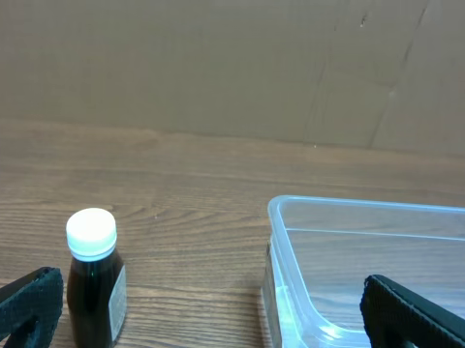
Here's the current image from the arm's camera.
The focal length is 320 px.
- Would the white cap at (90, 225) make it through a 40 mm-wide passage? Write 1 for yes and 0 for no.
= 1
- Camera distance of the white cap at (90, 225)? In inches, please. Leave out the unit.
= 7.9
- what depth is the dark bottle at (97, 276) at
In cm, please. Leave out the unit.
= 19.9
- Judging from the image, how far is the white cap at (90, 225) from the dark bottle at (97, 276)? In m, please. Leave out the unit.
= 0.033
